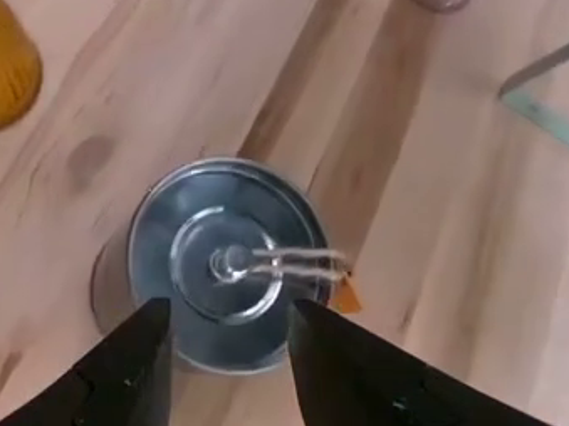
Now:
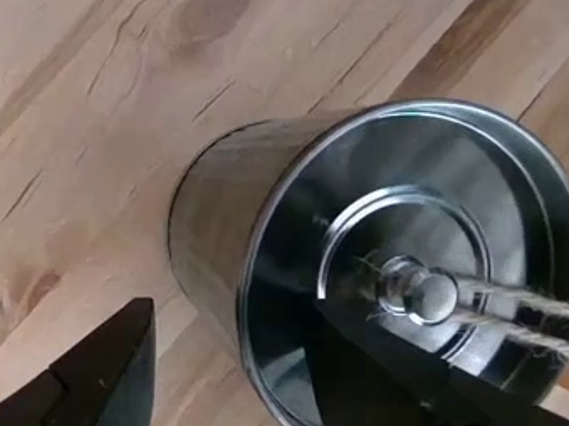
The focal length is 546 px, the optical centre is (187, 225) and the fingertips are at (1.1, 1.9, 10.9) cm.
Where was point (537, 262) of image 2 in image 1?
[303, 236]
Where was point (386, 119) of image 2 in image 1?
[192, 175]
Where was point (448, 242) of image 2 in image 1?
[247, 233]
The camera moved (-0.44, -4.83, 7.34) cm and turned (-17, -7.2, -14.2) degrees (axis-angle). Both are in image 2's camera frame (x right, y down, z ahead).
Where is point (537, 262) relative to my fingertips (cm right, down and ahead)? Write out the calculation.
In image 1: (303, 236)
Lens distortion: small
Corrected for the turn = (303, 236) rotated by (17, 7.2, 14.2) degrees = (396, 109)
Disparity in y = 109 - 262 = -153 px
Pixels from centre = 109 - 225 = -116 px
Depth = (focal length * move down - pixels from centre * move ahead) / disparity = (546 * (-4.83) - (-116) * 7.34) / (-153) = (-2637.18 - (-851.44)) / (-153) = -1785.74 / (-153) = 11.7 cm
Right of the camera = (x - centre x) * depth / focal length = (537 - 187) * 11.7 / 546 = 7.5 cm
Down from the camera = (y - centre y) * depth / focal length = (262 - 225) * 11.7 / 546 = 0.8 cm
Offset = (right, down, depth) - fingertips = (7.5, 0.8, 11.7) - (1.1, 1.9, 10.9) = (6.4, -1.1, 0.8) cm
If I closed now, would that point be between the fingertips? no
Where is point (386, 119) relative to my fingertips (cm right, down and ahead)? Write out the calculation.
In image 1: (192, 175)
Lens distortion: small
Corrected for the turn = (192, 175) rotated by (17, 7.2, 14.2) degrees = (298, 14)
Disparity in y = 14 - 119 = -105 px
Pixels from centre = 14 - 225 = -211 px
Depth = (focal length * move down - pixels from centre * move ahead) / disparity = (546 * (-4.83) - (-211) * 7.34) / (-105) = (-2637.18 - (-1548.74)) / (-105) = -1088.44 / (-105) = 10.4 cm
Right of the camera = (x - centre x) * depth / focal length = (386 - 187) * 10.4 / 546 = 3.8 cm
Down from the camera = (y - centre y) * depth / focal length = (119 - 225) * 10.4 / 546 = -2.0 cm
Offset = (right, down, depth) - fingertips = (3.8, -2.0, 10.4) - (1.1, 1.9, 10.9) = (2.7, -3.9, -0.5) cm
If I closed now, would that point be between the fingertips? no
